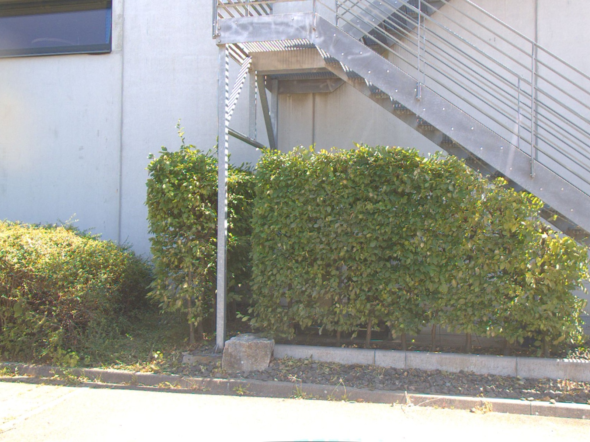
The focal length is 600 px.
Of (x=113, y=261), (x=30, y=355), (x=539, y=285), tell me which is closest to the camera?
(x=539, y=285)

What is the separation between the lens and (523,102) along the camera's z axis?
21.4 ft

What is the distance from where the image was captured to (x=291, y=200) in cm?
580

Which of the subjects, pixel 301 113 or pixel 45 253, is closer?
pixel 45 253

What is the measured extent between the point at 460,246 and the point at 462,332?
0.77 metres

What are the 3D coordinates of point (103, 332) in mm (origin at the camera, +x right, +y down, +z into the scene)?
(-2049, 1138, 6443)

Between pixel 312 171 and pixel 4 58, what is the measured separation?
6.10 meters

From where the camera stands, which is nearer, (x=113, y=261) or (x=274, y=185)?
(x=274, y=185)

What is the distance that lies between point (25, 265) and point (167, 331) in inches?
66.2

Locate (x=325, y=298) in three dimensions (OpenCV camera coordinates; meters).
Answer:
(0.31, 0.75, 6.04)

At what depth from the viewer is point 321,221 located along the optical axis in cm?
570

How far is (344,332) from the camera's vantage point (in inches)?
236

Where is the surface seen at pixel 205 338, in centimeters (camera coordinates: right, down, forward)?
(-100, 125, 667)

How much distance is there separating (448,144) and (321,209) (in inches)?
69.4

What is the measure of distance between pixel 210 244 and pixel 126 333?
150 cm

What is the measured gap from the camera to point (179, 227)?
6.33 metres

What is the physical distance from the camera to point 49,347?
6209 mm

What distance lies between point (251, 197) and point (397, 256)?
2.03m

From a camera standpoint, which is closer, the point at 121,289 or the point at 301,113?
the point at 121,289

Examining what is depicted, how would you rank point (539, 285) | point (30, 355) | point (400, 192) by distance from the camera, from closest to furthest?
point (539, 285), point (400, 192), point (30, 355)

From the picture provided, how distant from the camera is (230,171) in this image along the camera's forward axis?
6.78 meters

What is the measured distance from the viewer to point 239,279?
700cm

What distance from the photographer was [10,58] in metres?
9.23
